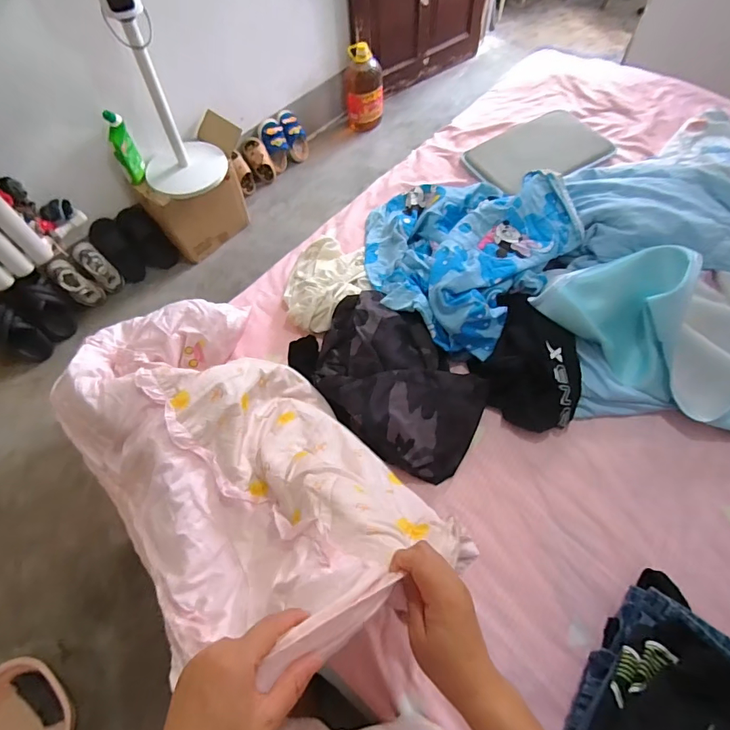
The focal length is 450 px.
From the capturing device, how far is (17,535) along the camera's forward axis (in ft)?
4.495

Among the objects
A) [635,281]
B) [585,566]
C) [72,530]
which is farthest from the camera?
[72,530]

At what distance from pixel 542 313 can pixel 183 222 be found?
139.9 cm

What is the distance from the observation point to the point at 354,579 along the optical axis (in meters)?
0.386

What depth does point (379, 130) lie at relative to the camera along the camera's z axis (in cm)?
226.5

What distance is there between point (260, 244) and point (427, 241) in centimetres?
107.0

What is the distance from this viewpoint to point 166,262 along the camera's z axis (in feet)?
6.089

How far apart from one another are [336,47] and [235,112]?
0.610 metres

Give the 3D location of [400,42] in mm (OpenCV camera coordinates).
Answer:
(176, -1590, 2197)

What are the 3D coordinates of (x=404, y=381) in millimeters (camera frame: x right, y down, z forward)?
(73, 31, 831)

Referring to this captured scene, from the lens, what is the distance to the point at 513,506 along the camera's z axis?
2.628ft

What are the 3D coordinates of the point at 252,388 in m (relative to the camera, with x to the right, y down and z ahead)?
(-0.206, 0.043, 0.815)

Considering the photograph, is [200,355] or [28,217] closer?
[200,355]

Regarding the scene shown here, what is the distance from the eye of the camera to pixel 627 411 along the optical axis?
86.9cm

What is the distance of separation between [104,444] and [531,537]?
2.551 feet

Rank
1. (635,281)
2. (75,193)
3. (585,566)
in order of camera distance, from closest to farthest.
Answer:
1. (585,566)
2. (635,281)
3. (75,193)

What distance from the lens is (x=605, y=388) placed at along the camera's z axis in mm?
861

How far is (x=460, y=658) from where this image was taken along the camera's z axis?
353 millimetres

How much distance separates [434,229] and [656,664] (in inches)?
34.47

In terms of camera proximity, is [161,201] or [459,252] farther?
[161,201]

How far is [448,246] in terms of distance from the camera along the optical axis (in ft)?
3.143

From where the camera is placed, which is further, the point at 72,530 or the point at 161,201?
the point at 161,201

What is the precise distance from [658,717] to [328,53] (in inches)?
96.62
